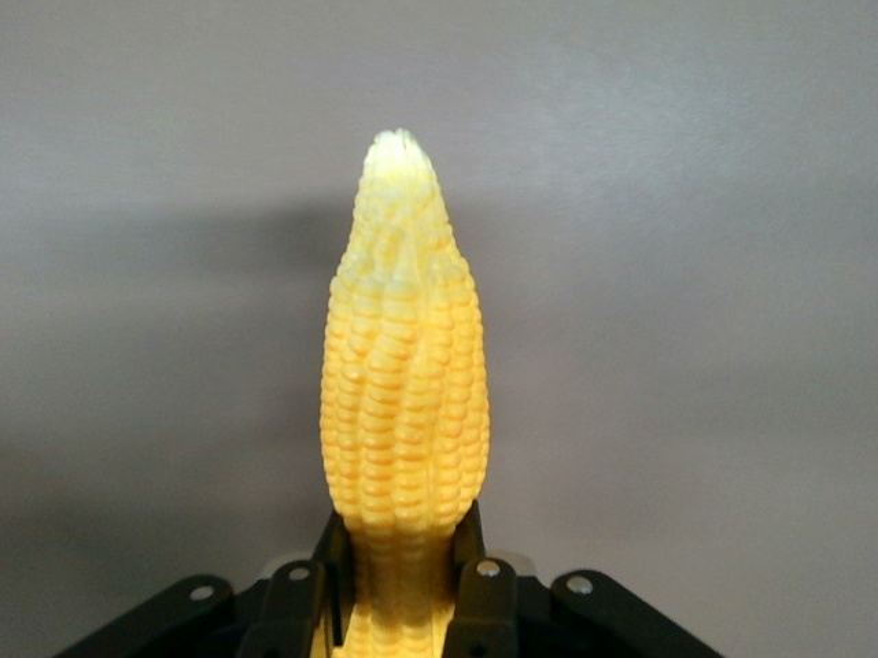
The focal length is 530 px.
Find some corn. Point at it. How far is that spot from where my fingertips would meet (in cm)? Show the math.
Where the fingertips would meet: at (407, 524), depth ≈ 16.4 cm
Corn: at (404, 396), depth ≈ 12.4 cm
Forward = object depth − fingertip depth = 12.4 − 16.4 = -4.0 cm
Right of the fingertips ≈ 0.2 cm
Down from the fingertips ≈ -4.4 cm
Distance = √(forward² + right² + down²) = √((-4.0)² + 0.2² + (-4.4)²) = 5.9 cm
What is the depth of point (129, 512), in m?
0.289
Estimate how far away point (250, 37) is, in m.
0.224
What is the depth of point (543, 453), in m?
0.266
